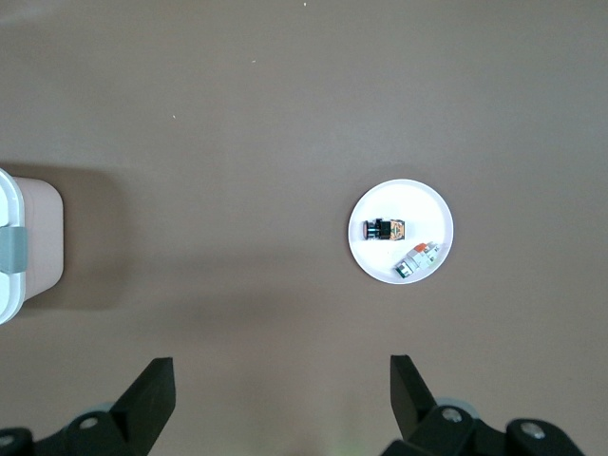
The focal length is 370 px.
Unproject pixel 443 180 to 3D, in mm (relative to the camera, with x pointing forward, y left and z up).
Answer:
(649, -243, 86)

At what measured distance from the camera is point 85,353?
675 mm

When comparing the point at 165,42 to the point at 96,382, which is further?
the point at 96,382

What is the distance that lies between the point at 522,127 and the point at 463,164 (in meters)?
0.121

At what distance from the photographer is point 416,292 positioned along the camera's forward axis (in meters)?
0.669

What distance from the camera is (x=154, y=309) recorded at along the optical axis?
66.8cm

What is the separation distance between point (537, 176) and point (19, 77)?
919 mm

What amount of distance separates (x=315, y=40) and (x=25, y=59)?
1.632ft

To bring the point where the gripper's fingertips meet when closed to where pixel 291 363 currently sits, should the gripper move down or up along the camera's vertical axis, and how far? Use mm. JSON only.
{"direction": "down", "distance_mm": 189}

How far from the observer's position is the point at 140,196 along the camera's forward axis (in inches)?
25.49

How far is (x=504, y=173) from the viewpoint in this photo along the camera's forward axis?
25.53 inches

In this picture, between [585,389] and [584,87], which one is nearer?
[584,87]

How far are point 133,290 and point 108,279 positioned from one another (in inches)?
1.90

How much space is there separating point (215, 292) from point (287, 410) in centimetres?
26.4

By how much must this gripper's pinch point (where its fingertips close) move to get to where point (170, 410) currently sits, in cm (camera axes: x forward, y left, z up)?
(-1.7, 4.4, -1.4)

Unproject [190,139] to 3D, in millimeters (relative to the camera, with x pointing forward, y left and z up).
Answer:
(638, 201, 157)

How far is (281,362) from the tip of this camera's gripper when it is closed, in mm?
550

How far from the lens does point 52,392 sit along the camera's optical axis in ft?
2.239

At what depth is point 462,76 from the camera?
631 millimetres

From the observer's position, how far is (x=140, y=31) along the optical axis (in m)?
0.620

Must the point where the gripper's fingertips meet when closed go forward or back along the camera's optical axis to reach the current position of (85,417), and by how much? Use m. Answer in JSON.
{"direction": "back", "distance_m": 0.058}

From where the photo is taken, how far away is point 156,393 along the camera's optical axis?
0.433 feet

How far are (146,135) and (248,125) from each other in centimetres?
17.8

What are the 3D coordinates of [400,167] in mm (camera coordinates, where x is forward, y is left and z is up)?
(647, -166, 109)

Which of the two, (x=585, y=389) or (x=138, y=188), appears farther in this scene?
(x=585, y=389)
